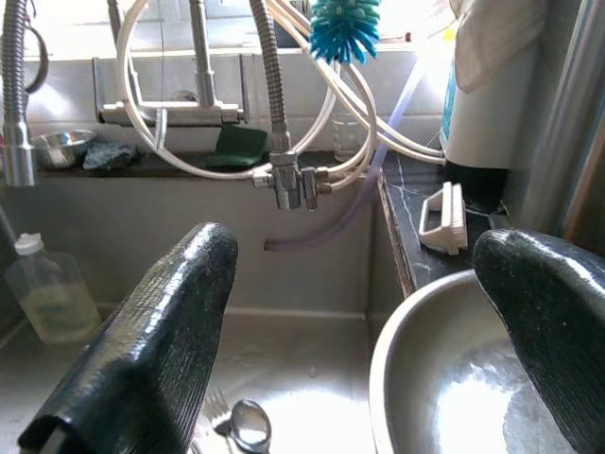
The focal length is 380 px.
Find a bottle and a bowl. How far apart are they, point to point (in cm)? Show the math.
Bottle: pixel (44, 279), depth ≈ 49.8 cm
Bowl: pixel (60, 150), depth ≈ 48.8 cm
Offset in the image plane ≈ 17.1 cm
Depth offset = 49.8 - 48.8 = 1.0 cm
Distance = sqrt(offset in the image plane^2 + depth offset^2) = sqrt(17.1^2 + 1.0^2) = 17.1 cm
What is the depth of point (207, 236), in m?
0.091
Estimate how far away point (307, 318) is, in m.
0.567
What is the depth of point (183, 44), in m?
0.455
